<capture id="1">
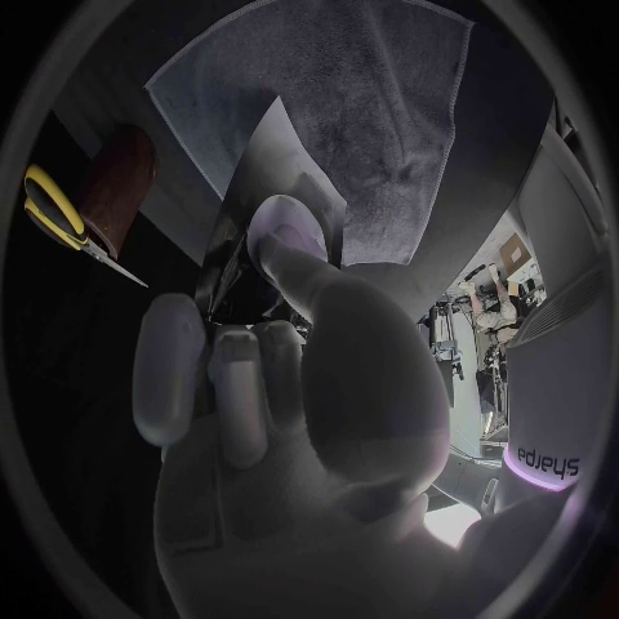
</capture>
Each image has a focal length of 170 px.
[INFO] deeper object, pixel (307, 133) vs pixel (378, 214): pixel (378, 214)
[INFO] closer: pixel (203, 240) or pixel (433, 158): pixel (433, 158)
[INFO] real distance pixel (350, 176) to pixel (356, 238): 9.4 centimetres
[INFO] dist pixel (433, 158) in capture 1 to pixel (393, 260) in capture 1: 17.7 centimetres
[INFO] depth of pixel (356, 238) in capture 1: 26.0 centimetres
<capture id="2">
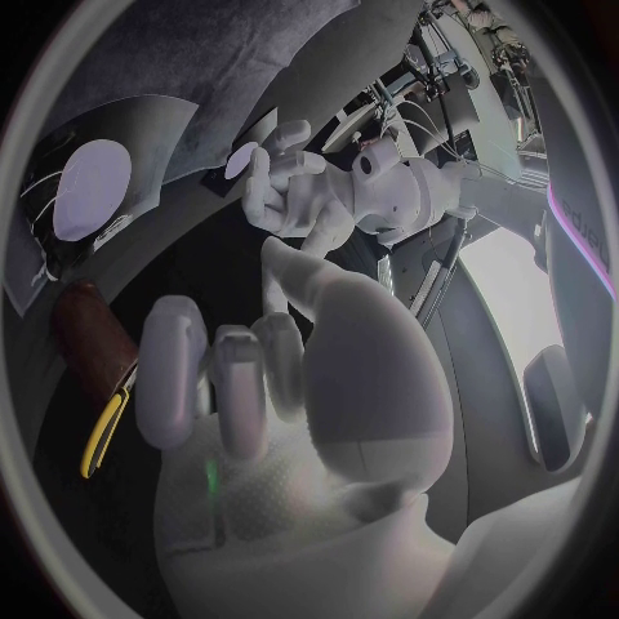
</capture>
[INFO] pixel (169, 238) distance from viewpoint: 26.4 centimetres
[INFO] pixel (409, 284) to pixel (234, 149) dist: 235.7 centimetres
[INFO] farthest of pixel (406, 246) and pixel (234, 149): pixel (406, 246)
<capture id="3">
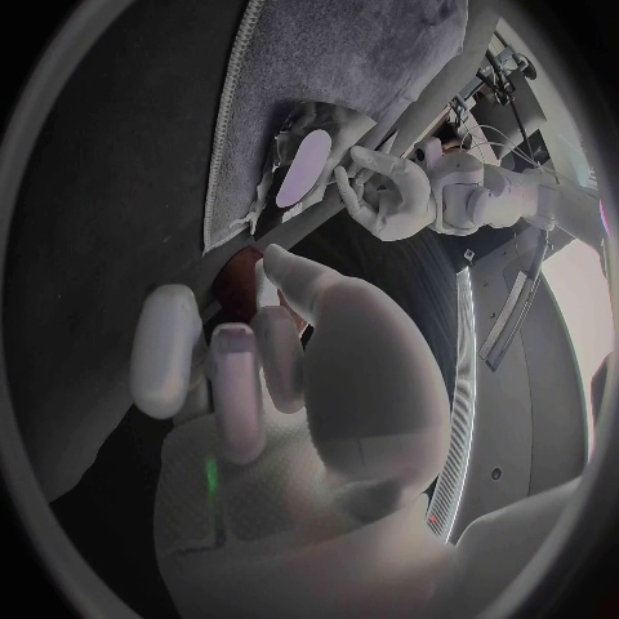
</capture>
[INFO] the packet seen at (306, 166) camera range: 15.4 centimetres
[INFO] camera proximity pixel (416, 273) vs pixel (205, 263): pixel (205, 263)
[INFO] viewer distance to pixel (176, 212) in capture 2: 22.4 centimetres
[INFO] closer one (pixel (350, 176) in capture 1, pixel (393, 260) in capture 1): pixel (350, 176) in capture 1
